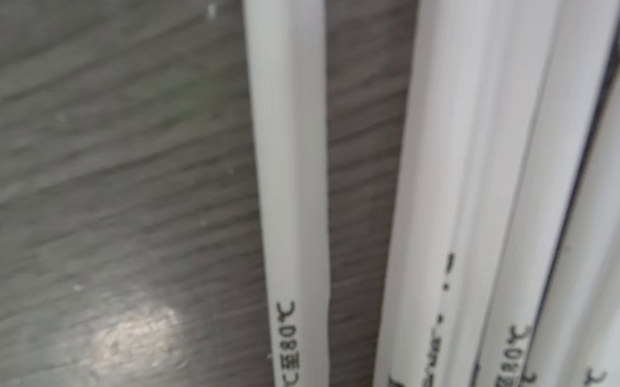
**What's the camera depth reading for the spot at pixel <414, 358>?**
3.0 inches

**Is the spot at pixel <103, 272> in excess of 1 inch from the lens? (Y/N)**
Y

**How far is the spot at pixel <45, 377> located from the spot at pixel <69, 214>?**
1.4 inches

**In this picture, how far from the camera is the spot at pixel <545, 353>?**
3.0 inches

